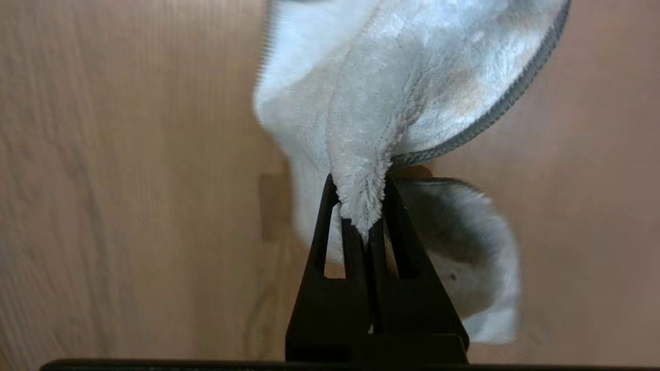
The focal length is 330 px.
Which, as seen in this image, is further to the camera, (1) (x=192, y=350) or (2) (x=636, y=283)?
(1) (x=192, y=350)

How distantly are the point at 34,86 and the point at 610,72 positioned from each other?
0.411 m

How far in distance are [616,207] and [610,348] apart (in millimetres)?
153

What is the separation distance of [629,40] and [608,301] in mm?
213

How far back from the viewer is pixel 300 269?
0.301m

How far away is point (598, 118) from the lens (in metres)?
0.226

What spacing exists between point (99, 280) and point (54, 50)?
21.9cm

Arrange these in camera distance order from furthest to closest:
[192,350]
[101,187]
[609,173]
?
[192,350] > [101,187] > [609,173]

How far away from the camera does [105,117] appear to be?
25.7cm

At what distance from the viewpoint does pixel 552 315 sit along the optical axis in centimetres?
29.4

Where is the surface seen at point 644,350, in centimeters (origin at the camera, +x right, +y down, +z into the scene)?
(29.0, 15.1, 30.5)

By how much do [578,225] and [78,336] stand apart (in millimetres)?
516

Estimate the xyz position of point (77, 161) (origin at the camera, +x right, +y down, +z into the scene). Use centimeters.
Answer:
(-21.2, -2.2, 27.4)

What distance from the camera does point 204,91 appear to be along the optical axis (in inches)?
9.60

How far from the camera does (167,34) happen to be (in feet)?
0.752

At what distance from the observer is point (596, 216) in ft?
0.830

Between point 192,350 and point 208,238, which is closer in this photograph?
point 208,238

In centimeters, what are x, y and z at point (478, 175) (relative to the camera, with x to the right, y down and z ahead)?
(10.9, -0.9, 24.6)

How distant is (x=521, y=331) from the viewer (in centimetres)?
30.5

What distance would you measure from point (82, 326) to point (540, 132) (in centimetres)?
48.7

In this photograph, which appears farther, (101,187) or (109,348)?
(109,348)

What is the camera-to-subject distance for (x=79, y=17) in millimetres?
228

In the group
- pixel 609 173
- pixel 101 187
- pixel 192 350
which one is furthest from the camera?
pixel 192 350
